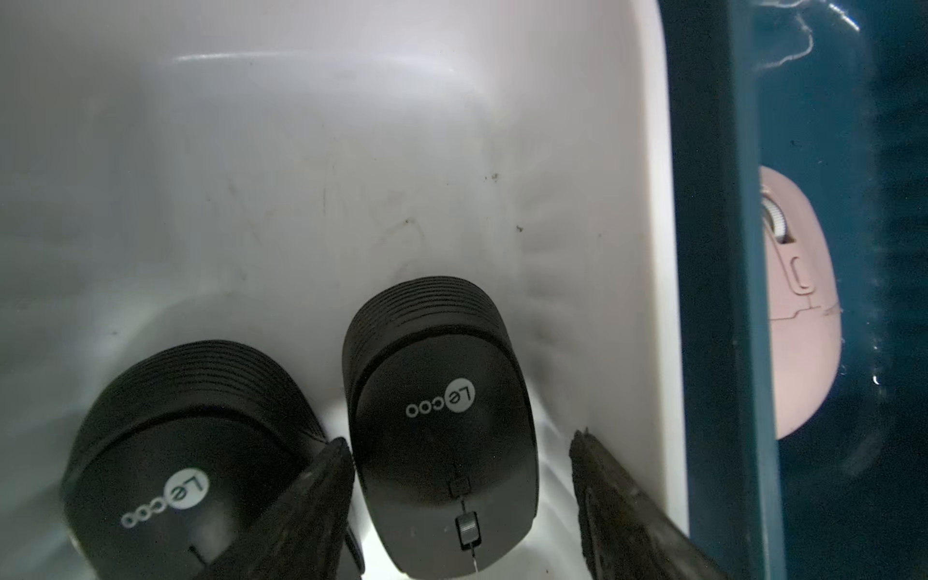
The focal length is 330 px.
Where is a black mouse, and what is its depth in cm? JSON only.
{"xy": [440, 409], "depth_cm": 9.3}
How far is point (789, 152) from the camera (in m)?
0.15
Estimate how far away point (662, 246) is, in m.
0.07
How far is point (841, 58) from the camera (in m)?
0.15
